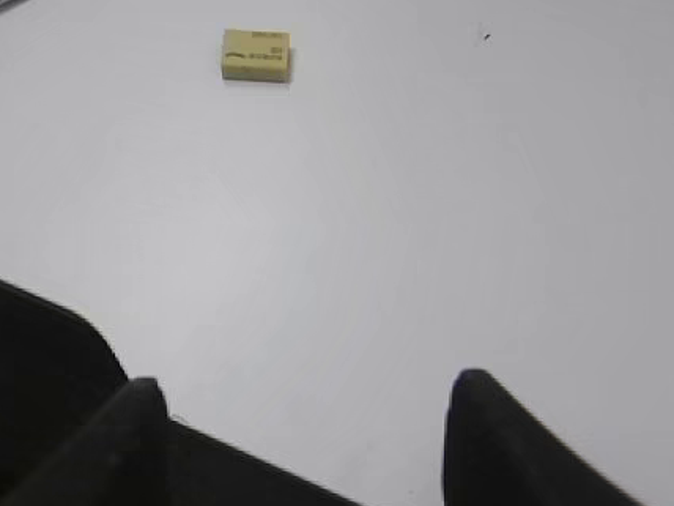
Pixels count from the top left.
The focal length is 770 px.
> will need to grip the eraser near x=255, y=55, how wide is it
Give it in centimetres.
Around 3.1 cm, I'd say.
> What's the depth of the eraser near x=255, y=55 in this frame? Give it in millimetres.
Depth: 363 mm.
